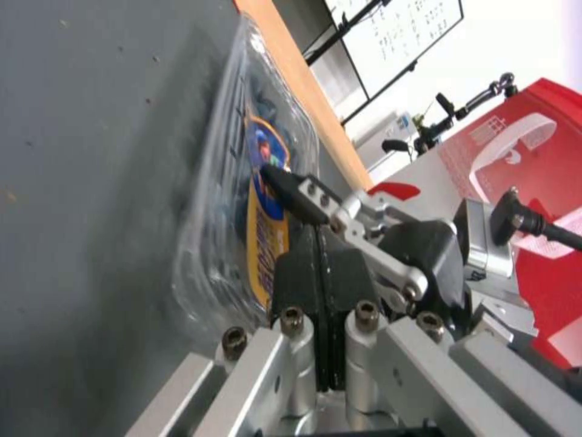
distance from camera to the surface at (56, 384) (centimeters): 8
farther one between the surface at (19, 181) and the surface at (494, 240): surface at (494, 240)
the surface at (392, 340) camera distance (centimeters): 8
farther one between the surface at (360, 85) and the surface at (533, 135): surface at (360, 85)
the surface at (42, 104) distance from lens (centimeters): 10
